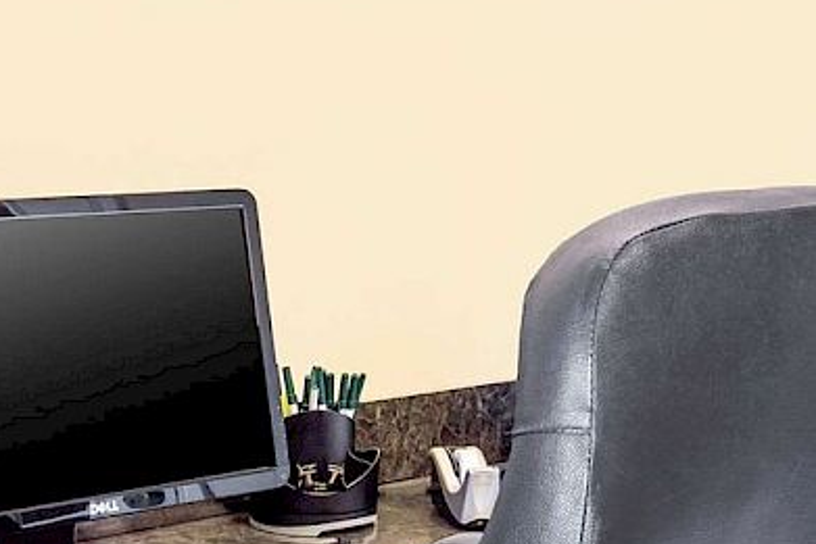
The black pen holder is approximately 0.13 m in width.
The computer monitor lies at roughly 2.51 m from the camera.
